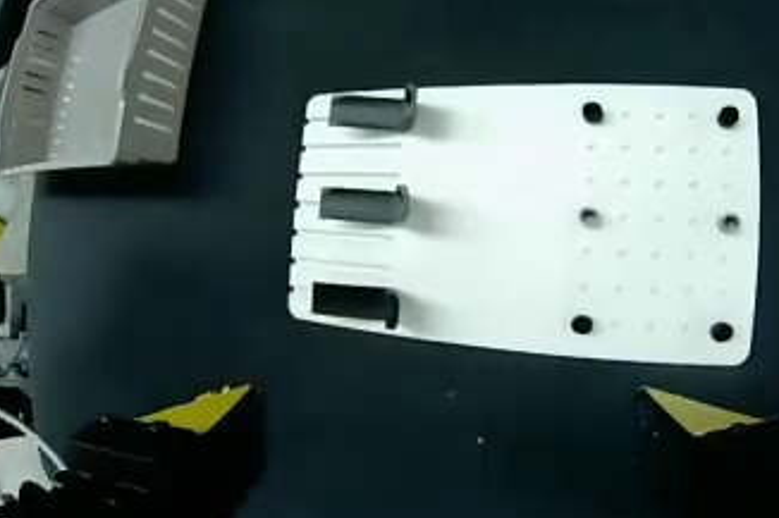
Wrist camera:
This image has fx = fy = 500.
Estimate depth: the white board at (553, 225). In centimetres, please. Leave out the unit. 28.5
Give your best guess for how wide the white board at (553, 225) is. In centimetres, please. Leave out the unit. 15.7
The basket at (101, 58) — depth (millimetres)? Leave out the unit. 488
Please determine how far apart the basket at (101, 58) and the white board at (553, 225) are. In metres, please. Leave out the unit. 0.560
